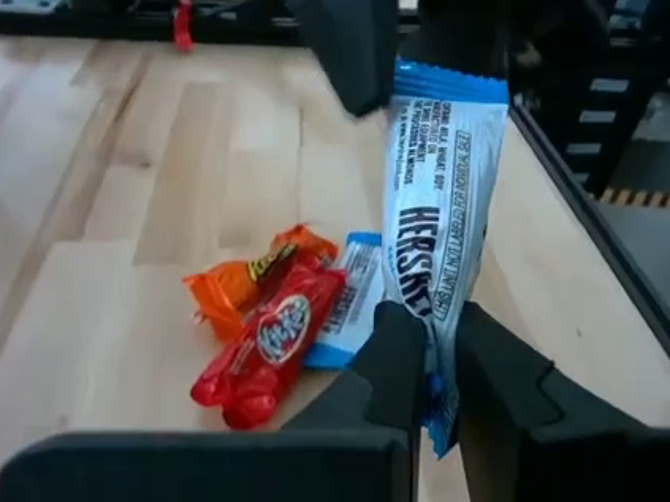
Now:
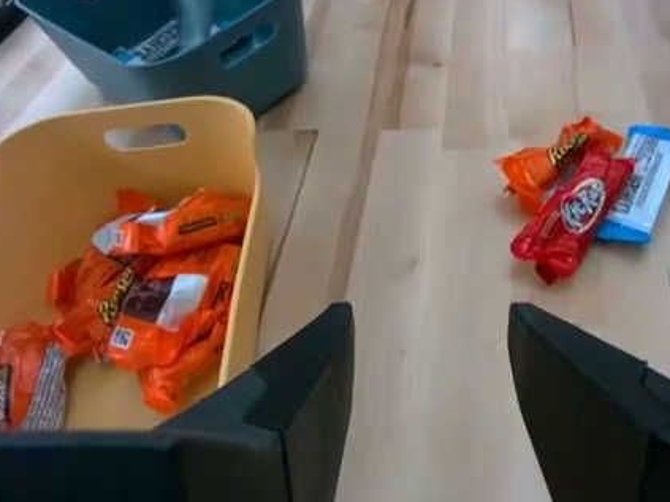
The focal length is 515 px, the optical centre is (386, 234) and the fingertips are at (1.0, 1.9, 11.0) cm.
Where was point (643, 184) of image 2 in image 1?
[358, 297]
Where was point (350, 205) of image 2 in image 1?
out of view
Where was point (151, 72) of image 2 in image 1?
out of view
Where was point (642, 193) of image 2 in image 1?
[356, 308]
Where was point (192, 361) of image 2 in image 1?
out of view
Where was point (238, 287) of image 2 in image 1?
out of view
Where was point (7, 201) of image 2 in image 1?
out of view
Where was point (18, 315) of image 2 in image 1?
out of view
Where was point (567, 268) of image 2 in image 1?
[262, 411]
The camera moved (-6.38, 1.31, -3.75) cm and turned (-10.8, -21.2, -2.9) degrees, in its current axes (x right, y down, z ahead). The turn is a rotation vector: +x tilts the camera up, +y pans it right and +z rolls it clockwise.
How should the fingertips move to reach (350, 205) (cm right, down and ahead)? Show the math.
Match in image 1: out of view, so can't triangulate
Depth: about 31.7 cm
Right of the camera = (x - centre x) * depth / focal length = (350 - 386) * 31.7 / 515 = -2.2 cm
Down from the camera = (y - centre y) * depth / focal length = (205 - 234) * 31.7 / 515 = -1.8 cm
Offset = (right, down, depth) - fingertips = (-2.2, -1.8, 31.7) - (1.0, 1.9, 11.0) = (-3.2, -3.7, 20.7) cm
Between the fingers? no
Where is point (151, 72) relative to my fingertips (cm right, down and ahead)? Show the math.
Match in image 1: out of view, so can't triangulate
Depth: about 29.9 cm
Right of the camera: about -13.8 cm
Down from the camera: about -9.5 cm
Offset = (right, down, depth) - fingertips = (-13.8, -9.5, 29.9) - (1.0, 1.9, 11.0) = (-14.8, -11.4, 18.9) cm
Between the fingers? no
